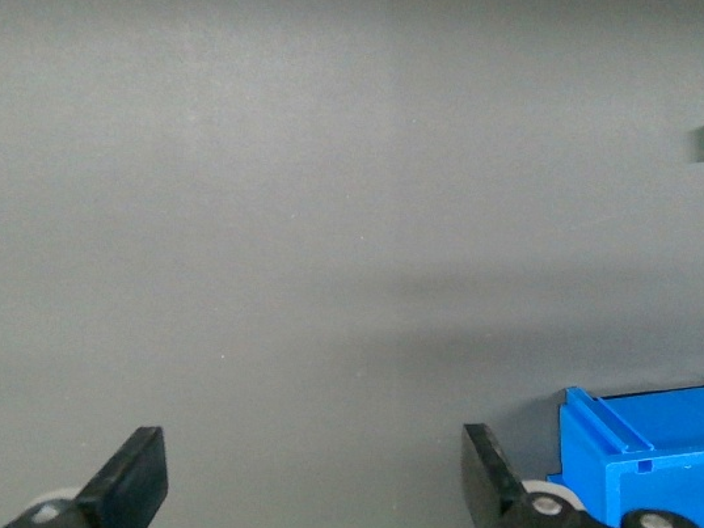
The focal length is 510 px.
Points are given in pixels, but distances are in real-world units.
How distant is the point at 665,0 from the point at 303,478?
2.176 ft

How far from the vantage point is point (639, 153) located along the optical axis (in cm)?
54.9

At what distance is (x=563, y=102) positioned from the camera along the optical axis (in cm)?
53.6

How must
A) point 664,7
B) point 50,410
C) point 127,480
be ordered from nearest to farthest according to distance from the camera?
point 127,480, point 664,7, point 50,410

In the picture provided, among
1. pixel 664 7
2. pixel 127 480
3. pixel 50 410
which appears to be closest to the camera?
pixel 127 480

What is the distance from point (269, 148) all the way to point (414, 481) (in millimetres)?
435

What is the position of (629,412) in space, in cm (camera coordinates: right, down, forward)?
(31.0, 16.5, 56.3)

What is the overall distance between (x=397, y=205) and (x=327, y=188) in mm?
79

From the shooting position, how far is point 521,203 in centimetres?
55.8

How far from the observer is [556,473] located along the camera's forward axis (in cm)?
62.9

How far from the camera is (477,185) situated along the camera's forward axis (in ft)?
1.81

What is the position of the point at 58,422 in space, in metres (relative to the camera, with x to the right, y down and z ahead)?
(-0.354, 0.191, 0.603)

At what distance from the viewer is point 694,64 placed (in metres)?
0.53

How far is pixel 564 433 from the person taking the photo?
1.950ft

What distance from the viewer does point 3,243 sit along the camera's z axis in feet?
1.82

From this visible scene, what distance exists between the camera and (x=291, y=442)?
2.012ft

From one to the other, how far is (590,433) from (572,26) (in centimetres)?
42.0

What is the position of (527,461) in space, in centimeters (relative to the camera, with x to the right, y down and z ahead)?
(21.7, 24.5, 62.5)

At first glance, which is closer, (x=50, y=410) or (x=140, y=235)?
(x=140, y=235)

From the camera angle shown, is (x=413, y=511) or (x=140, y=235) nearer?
(x=140, y=235)

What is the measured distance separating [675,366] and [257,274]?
0.50 meters

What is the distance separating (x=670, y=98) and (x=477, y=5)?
228 millimetres
